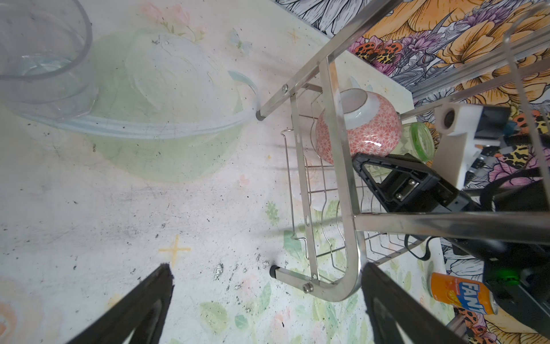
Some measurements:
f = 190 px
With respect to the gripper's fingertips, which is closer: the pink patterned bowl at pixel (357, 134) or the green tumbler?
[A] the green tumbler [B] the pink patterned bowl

B

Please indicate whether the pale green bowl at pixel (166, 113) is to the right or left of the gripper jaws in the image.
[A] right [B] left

B

